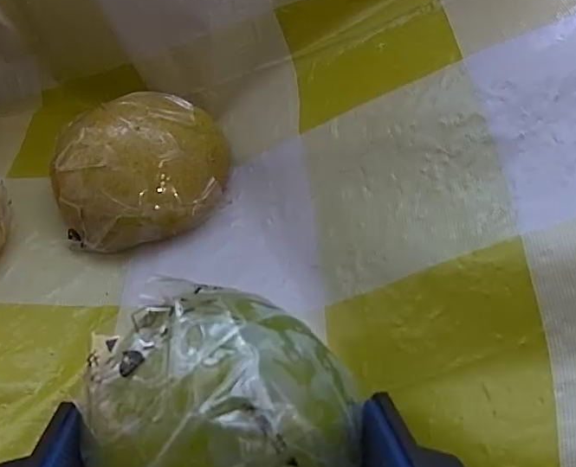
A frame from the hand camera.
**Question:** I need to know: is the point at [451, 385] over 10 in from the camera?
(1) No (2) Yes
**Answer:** 1

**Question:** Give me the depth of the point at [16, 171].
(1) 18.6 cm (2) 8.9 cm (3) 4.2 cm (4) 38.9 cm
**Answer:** 1

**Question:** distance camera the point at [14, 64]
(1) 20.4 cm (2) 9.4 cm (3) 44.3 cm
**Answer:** 1

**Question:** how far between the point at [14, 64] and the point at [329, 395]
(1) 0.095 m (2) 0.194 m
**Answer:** 2

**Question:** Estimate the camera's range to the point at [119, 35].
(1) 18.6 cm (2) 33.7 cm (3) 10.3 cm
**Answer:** 1

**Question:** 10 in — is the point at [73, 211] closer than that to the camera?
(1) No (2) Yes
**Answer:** 2

